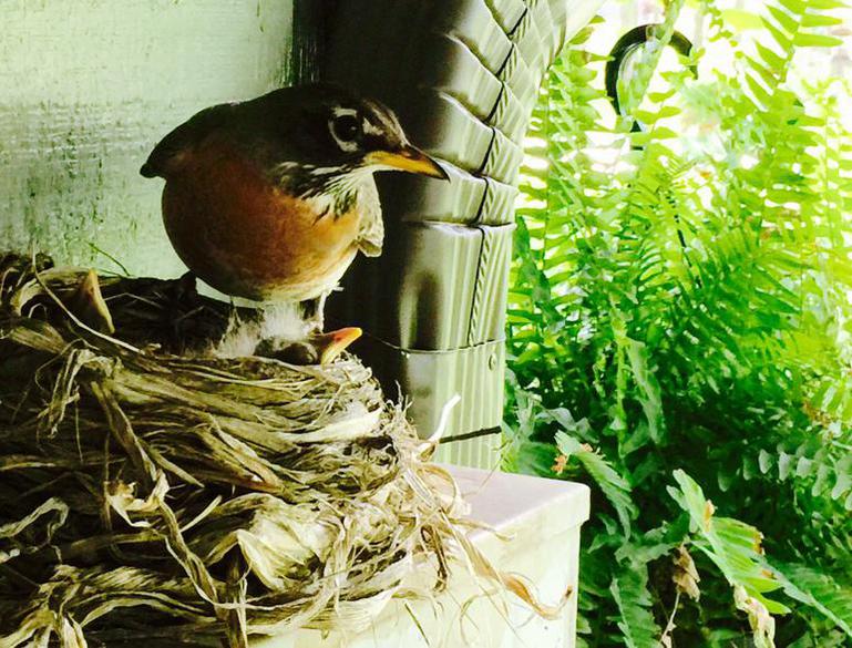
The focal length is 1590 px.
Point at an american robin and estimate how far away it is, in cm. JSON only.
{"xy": [280, 191], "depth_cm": 70.3}
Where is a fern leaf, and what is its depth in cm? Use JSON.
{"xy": [728, 544], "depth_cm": 109.3}
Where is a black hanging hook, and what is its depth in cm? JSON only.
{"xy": [630, 48], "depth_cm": 129.1}
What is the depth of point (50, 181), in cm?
81.7
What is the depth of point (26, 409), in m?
0.665
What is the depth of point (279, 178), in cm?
70.3
